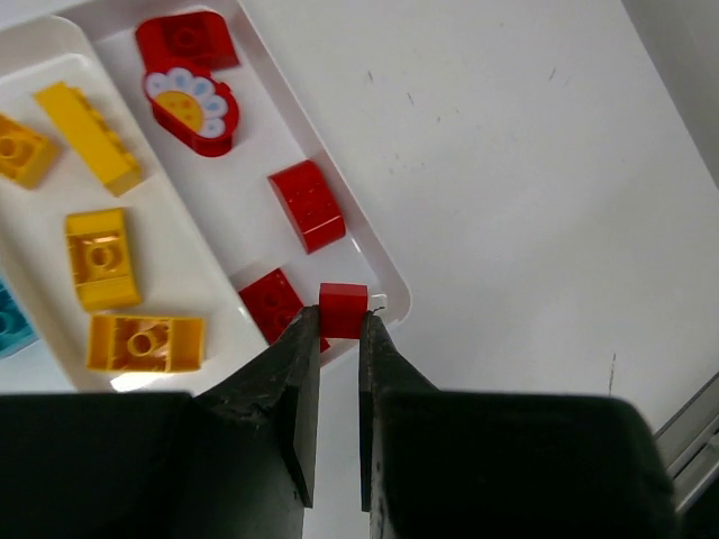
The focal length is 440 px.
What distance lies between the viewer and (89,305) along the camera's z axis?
25.9 cm

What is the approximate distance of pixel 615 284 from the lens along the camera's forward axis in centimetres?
40.1

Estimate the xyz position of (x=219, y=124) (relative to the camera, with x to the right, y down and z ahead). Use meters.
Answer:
(-0.089, -0.095, 0.279)

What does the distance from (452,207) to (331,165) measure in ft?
0.374

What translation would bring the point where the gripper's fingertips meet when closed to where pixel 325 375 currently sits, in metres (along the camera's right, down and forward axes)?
(-0.019, 0.057, 0.169)

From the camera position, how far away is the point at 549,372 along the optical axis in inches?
14.69

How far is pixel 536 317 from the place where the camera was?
374 millimetres

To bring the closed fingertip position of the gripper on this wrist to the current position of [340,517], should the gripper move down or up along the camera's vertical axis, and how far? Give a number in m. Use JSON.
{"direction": "down", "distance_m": 0.157}

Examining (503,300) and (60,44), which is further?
(503,300)

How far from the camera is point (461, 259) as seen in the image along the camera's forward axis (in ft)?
1.174

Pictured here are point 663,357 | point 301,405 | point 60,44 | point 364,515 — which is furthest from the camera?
point 663,357

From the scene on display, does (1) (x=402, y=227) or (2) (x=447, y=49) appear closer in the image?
(1) (x=402, y=227)

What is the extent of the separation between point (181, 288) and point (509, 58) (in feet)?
1.101

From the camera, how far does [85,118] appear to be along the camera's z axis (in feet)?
0.838

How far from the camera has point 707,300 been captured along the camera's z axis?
433mm

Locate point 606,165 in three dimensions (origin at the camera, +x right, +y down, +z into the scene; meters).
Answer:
(0.231, -0.101, 0.409)

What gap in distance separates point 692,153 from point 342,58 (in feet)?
1.208

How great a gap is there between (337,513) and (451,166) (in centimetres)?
27.9

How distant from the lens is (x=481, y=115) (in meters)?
0.375

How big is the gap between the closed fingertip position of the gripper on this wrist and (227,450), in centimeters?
10.2

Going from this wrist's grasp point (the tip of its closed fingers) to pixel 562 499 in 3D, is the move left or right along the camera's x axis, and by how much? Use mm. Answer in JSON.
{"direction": "right", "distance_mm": 20}

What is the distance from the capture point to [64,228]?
25.6cm

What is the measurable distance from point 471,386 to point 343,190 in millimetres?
185

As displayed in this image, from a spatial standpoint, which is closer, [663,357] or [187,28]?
[187,28]

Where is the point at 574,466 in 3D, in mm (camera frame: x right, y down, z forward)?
(15, 13, 30)

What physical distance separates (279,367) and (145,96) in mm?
244

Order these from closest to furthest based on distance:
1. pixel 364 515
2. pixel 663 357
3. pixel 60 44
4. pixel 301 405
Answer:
pixel 301 405 < pixel 60 44 < pixel 364 515 < pixel 663 357
